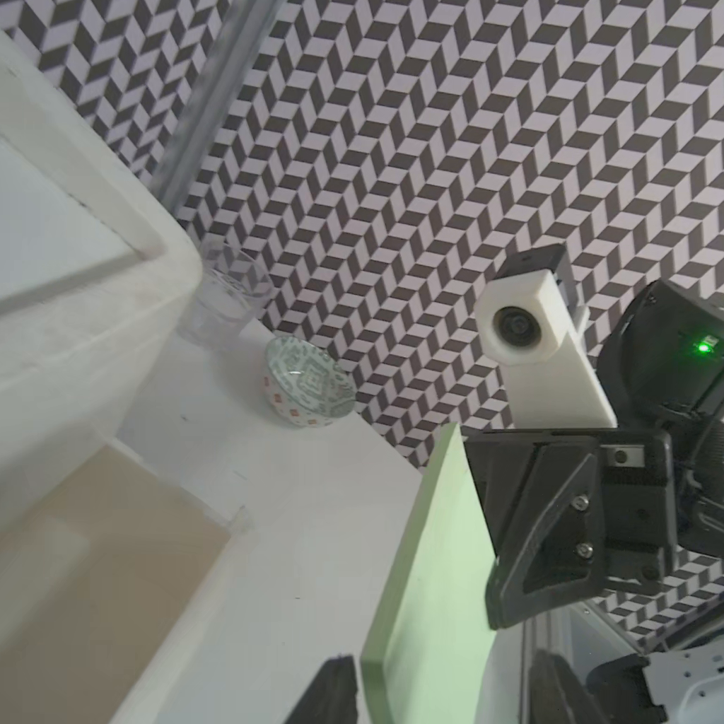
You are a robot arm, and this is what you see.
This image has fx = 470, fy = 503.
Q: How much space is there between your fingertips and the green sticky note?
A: about 2.2 cm
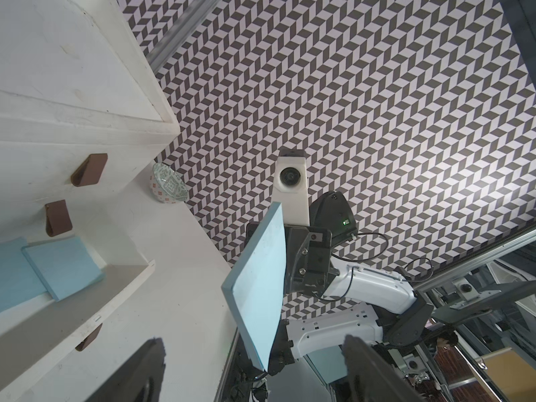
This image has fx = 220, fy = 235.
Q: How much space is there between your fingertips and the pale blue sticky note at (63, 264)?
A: about 35.3 cm
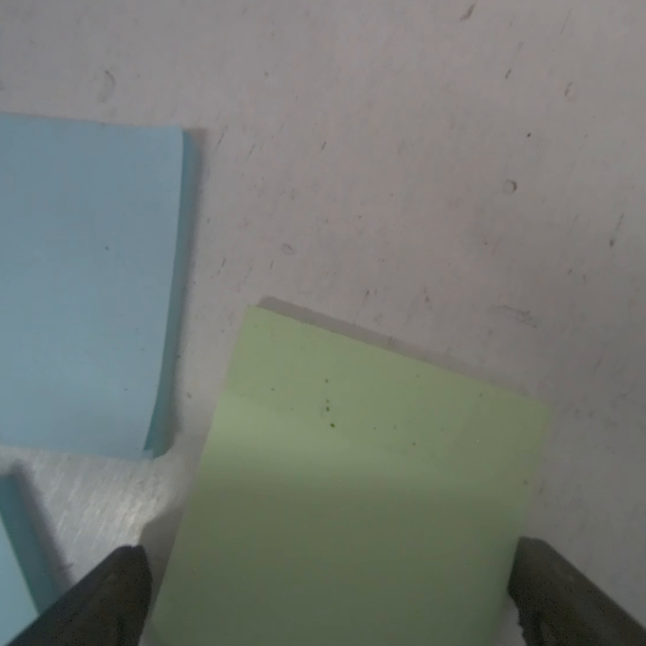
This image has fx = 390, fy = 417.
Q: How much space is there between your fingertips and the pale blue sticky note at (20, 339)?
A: about 8.9 cm
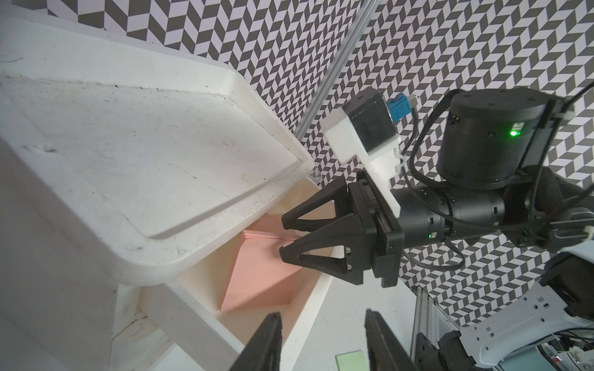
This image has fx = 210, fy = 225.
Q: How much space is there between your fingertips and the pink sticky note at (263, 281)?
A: about 15.0 cm
